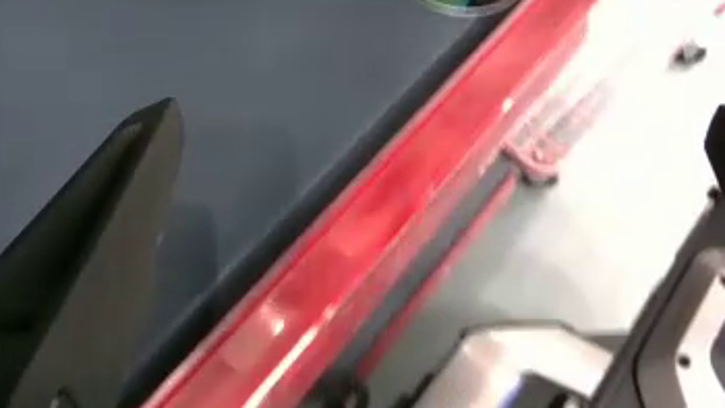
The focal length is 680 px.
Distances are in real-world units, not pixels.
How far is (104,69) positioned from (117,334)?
16.6 centimetres

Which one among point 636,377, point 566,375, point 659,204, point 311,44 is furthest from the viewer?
point 659,204

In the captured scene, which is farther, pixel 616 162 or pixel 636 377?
pixel 616 162

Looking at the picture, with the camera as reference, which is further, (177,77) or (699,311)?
(699,311)

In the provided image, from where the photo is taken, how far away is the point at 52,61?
243mm

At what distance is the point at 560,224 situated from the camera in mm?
1215

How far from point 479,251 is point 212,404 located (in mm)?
1002

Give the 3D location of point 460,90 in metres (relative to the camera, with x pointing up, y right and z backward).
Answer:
(0.044, 0.039, -0.259)

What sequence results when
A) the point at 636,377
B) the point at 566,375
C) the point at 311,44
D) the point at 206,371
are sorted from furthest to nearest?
the point at 566,375 > the point at 636,377 > the point at 311,44 > the point at 206,371

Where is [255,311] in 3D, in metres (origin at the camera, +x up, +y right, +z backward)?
(-0.033, -0.032, -0.216)

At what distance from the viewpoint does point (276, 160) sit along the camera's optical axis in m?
0.235

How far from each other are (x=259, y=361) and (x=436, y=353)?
0.913 m

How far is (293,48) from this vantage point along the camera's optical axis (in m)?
0.255

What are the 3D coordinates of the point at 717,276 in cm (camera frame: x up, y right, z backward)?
(-4.3, 21.3, -39.6)

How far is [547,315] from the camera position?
1141 mm

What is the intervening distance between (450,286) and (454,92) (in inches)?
35.95

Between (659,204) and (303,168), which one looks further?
(659,204)

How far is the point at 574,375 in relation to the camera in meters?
1.025

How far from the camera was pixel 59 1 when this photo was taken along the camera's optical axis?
0.830 ft

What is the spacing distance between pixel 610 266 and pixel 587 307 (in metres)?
0.093

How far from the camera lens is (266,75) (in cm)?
24.9

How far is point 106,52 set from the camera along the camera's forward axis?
247 millimetres

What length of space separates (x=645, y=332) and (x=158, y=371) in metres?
0.291
